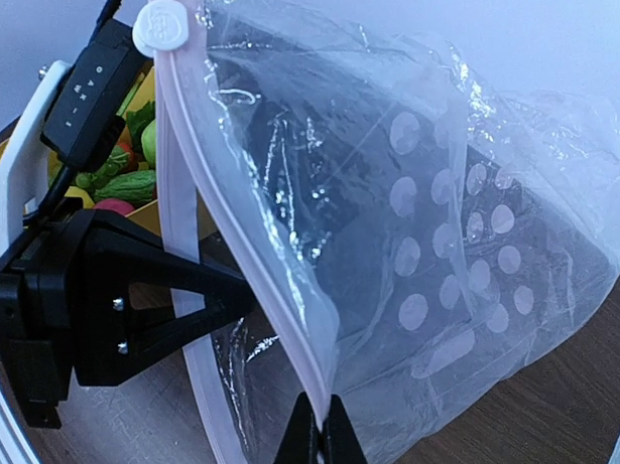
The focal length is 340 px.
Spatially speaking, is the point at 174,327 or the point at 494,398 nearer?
the point at 174,327

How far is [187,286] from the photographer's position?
0.130 m

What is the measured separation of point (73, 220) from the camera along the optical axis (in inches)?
4.62

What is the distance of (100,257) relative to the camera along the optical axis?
10.3cm

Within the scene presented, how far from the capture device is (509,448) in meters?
0.269

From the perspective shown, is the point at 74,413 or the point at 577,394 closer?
the point at 74,413

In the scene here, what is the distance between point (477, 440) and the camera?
27.6cm

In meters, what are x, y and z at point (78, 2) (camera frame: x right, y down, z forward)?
(-0.463, -0.451, 0.460)

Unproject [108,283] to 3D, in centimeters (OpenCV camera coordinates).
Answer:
(-7.2, 1.8, 10.7)

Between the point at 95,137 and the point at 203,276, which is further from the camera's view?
the point at 203,276

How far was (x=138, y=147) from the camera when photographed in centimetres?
40.0

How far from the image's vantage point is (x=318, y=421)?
76mm

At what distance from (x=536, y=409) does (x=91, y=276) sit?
42.1 centimetres

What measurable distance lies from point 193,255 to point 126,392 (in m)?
0.254

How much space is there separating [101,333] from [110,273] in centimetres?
2.5

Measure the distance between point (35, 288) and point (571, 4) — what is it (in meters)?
0.511

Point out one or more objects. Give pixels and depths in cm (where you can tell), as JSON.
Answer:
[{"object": "food", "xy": [132, 178], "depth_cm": 36.0}, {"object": "zipper", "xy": [213, 193]}]

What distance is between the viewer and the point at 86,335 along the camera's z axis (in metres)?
0.105
